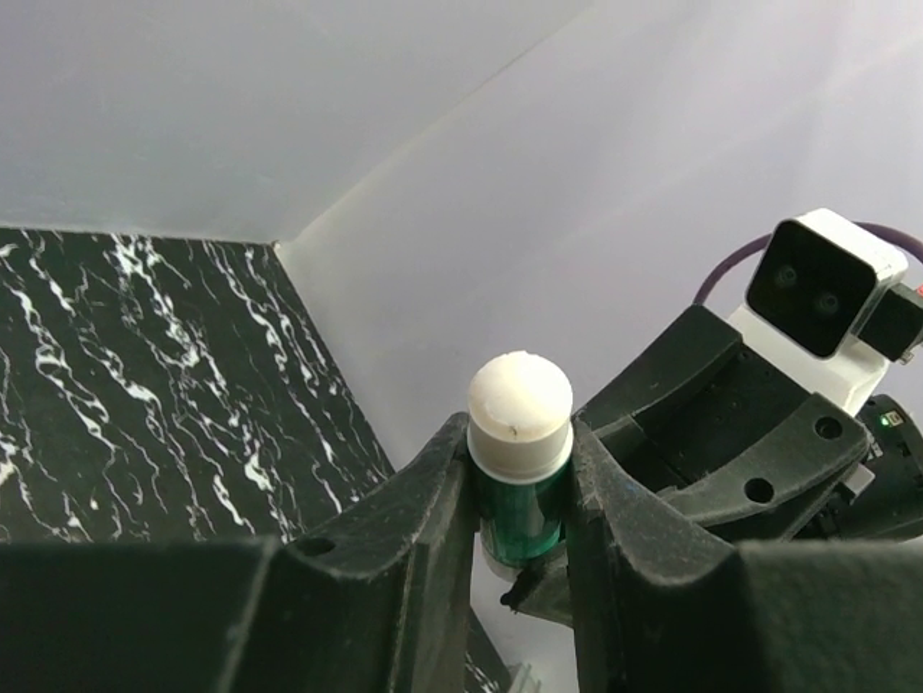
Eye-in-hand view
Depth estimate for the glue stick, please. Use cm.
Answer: Roughly 10.3 cm from the viewpoint.
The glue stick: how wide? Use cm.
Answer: Looks like 1.7 cm.
